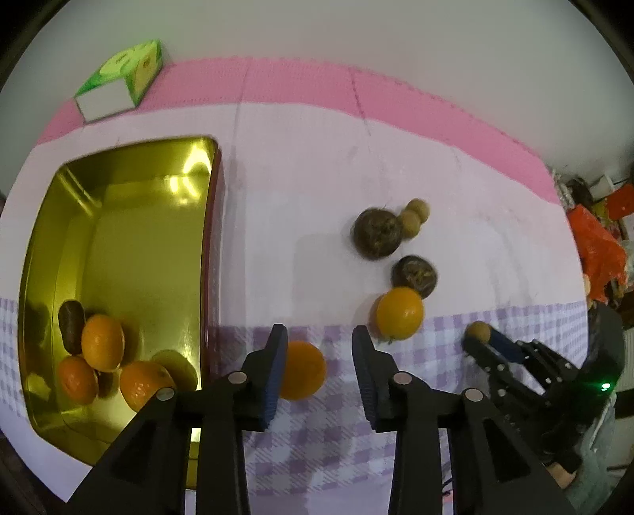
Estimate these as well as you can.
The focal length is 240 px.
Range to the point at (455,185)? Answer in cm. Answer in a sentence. The point at (455,185) has a depth from the camera of 26.4 cm.
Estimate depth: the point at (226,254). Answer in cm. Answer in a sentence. The estimated depth of the point at (226,254) from the camera is 17.5 cm.
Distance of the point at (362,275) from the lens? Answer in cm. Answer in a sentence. The camera is separated from the point at (362,275) by 19.5 cm.
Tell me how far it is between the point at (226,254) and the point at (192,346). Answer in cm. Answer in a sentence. The straight-line distance between the point at (226,254) and the point at (192,346) is 7.2 cm.
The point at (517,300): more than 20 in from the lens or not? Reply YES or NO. NO
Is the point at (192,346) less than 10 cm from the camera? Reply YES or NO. NO
